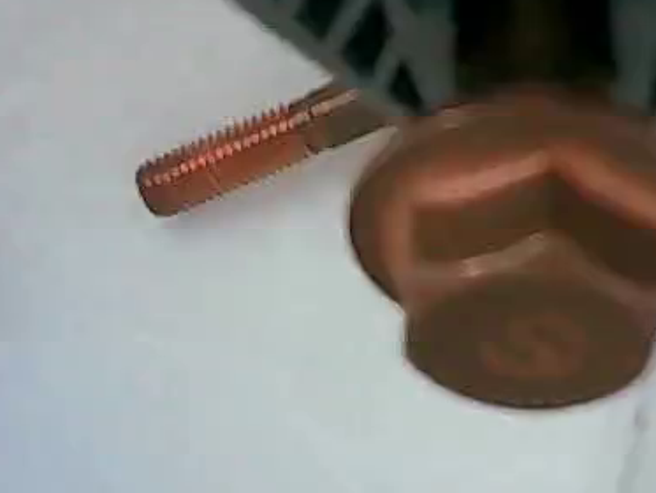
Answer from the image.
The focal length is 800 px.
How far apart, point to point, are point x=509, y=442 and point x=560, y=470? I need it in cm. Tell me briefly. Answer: About 2.0 centimetres, straight-line.
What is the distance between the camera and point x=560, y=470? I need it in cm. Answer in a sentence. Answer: I'd estimate 27.0 centimetres.
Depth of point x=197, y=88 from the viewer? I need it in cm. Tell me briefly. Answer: Roughly 26.3 centimetres from the viewpoint.
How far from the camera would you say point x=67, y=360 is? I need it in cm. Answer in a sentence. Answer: It's 26.6 centimetres away.
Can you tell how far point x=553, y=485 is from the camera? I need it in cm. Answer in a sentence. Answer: Its depth is about 27.0 centimetres.
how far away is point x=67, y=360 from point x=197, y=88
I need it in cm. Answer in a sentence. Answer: I get 10.0 centimetres.
